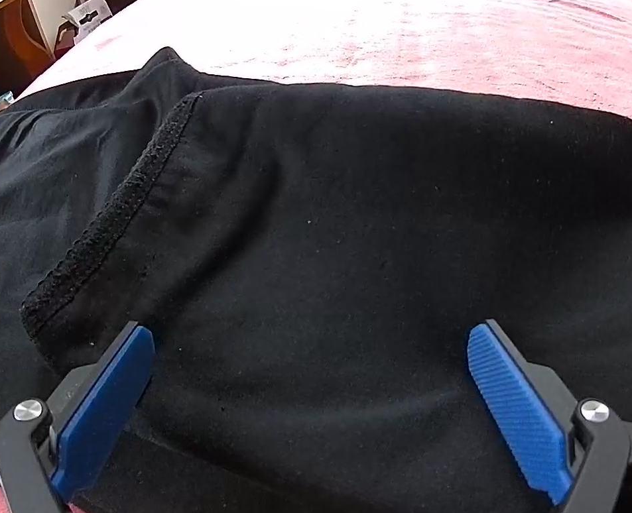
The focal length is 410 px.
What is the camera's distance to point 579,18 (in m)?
0.309

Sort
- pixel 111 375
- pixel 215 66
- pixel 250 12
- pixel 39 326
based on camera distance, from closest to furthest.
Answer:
pixel 111 375 → pixel 39 326 → pixel 215 66 → pixel 250 12

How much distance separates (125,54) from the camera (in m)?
0.342

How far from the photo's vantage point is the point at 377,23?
0.301 metres

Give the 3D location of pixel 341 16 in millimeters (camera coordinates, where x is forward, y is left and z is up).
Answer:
(319, -24, 213)

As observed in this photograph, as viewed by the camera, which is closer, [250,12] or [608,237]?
[608,237]

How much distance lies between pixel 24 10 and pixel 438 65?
1.464 m

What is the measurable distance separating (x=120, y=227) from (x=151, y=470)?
0.082 metres

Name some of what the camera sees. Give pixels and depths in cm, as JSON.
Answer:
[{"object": "pink bed cover", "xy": [475, 12], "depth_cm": 31.1}, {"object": "black pants", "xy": [376, 250], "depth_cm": 13.1}]

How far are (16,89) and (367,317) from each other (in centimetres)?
162.3

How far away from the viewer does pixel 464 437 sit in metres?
0.095

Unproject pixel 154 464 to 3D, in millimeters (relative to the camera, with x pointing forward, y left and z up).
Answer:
(103, 47, -62)

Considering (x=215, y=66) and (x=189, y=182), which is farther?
(x=215, y=66)

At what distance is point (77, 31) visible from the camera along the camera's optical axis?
3.599 ft

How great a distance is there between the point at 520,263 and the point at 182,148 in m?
0.131

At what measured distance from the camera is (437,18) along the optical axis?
0.990ft

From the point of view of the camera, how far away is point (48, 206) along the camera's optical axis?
0.607 ft

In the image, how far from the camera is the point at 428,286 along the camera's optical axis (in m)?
0.123
